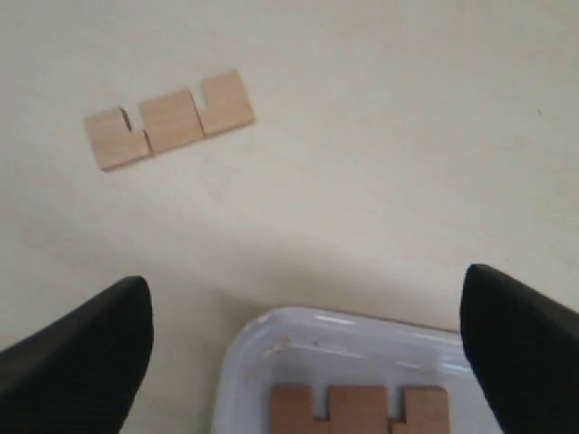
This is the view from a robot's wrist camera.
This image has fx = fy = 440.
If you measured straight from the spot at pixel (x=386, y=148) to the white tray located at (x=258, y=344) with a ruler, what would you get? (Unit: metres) 0.108 m
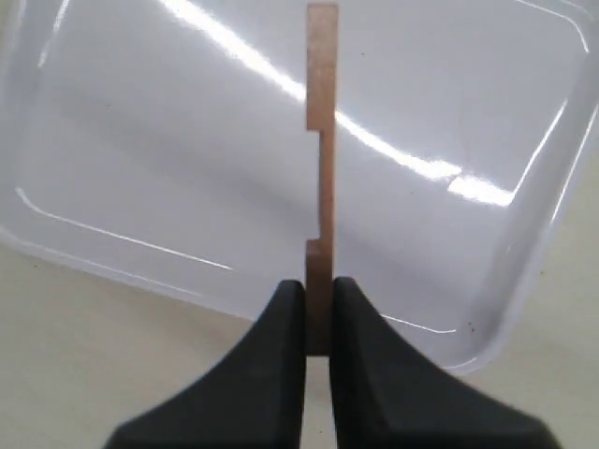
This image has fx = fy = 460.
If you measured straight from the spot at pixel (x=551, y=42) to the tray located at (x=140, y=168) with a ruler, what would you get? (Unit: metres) 0.195 m
